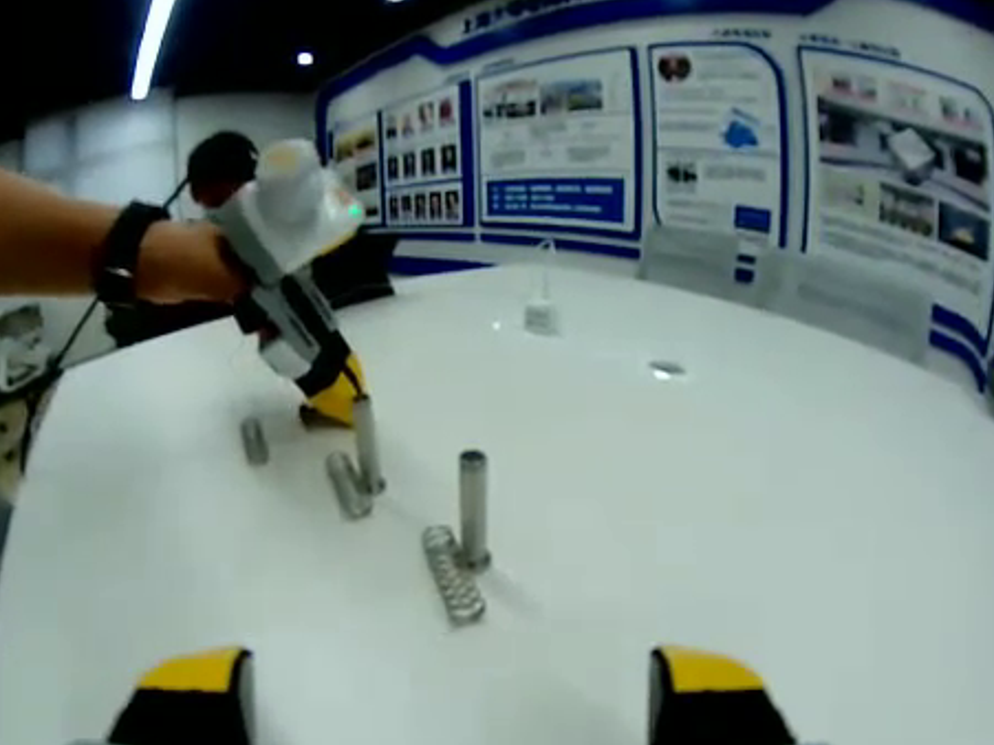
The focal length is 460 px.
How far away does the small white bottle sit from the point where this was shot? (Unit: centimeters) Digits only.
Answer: 53
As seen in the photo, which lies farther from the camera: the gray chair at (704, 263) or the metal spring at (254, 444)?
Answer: gray chair
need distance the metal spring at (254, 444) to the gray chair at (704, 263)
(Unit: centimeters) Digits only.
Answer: 193
